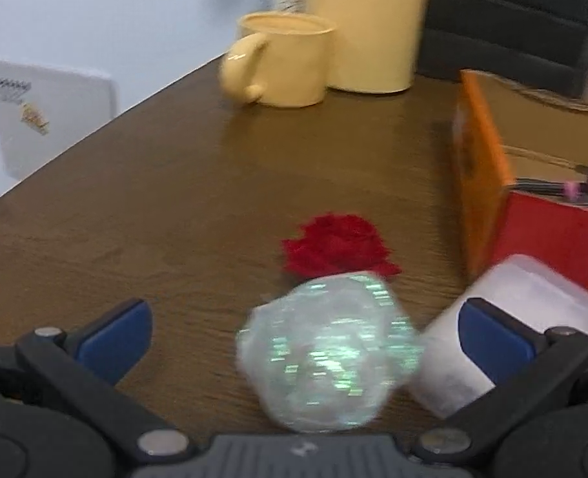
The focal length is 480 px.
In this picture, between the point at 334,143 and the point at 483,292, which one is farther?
the point at 334,143

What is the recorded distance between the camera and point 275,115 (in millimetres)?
441

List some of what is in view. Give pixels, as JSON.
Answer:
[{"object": "crinkly iridescent wrapper ball", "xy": [328, 354]}]

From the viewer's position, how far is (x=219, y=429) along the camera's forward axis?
0.184 meters

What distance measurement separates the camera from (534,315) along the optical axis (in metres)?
0.191

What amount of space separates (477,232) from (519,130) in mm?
203

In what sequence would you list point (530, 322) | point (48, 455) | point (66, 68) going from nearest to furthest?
1. point (48, 455)
2. point (530, 322)
3. point (66, 68)

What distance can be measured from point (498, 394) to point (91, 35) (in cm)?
101.4

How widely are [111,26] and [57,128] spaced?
0.308 meters

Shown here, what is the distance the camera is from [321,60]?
1.465ft

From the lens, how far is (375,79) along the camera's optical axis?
0.499 m

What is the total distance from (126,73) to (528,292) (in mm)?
898

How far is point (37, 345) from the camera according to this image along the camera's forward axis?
0.087 meters

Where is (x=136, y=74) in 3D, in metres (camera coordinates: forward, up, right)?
(0.889, 0.322, -0.319)

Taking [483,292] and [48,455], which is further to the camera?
[483,292]

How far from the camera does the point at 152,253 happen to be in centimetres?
26.8

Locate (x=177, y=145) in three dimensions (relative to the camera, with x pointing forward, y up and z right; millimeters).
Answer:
(376, 74, -94)

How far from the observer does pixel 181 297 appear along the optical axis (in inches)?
9.58
